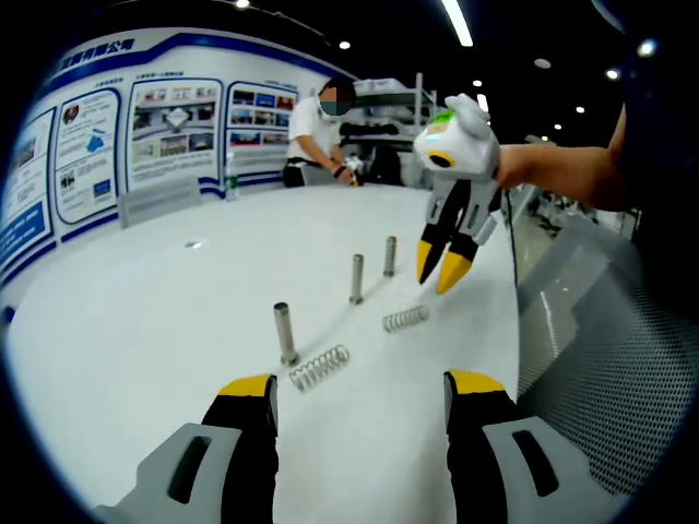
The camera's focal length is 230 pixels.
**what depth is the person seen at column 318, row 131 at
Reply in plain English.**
That's 1.370 m.

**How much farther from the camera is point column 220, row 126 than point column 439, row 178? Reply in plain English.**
Around 1.352 m deeper.

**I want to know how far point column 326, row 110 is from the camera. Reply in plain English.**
Its depth is about 1.265 m.

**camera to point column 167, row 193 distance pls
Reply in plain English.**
It's about 0.725 m away.

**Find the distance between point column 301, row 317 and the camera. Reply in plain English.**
Roughly 0.242 m.

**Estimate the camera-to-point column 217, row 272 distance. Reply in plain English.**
The camera is 0.318 m from point column 217, row 272.

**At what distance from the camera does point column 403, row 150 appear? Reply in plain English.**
Somewhere near 2.247 m.

